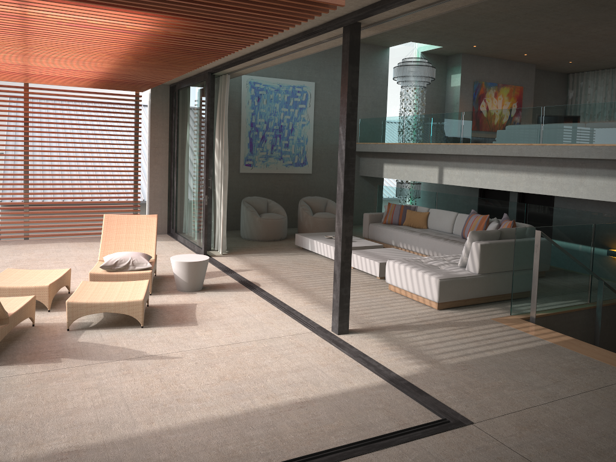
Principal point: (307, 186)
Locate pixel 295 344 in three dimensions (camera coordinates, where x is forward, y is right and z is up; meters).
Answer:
(4.85, -0.11, -1.44)

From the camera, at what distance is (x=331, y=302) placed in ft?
20.2

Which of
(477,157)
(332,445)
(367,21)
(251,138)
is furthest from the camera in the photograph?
(251,138)

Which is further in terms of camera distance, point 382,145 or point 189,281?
point 382,145

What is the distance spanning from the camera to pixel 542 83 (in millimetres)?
15384

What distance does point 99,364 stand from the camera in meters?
4.27

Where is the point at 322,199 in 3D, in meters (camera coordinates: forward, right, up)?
(11.23, 0.30, -0.28)

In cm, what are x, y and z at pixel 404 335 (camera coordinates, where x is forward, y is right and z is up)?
(512, 93, -144)

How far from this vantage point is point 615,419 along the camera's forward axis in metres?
3.60

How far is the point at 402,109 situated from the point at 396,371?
32.1 feet

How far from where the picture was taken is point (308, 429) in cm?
338

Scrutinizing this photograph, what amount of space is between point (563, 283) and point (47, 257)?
7.27 m

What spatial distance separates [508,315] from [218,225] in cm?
489

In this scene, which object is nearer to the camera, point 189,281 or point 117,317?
point 117,317

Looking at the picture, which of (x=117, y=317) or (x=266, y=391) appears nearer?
(x=266, y=391)

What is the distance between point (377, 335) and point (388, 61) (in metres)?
9.00

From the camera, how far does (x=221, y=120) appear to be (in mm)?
8694

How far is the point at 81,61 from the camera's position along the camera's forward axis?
6.62m

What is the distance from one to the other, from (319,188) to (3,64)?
691 cm

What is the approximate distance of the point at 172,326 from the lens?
5223 millimetres

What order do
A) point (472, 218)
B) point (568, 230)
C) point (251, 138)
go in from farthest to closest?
1. point (251, 138)
2. point (472, 218)
3. point (568, 230)

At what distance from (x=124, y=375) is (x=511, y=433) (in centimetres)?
279

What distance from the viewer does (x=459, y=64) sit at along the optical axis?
13285 millimetres
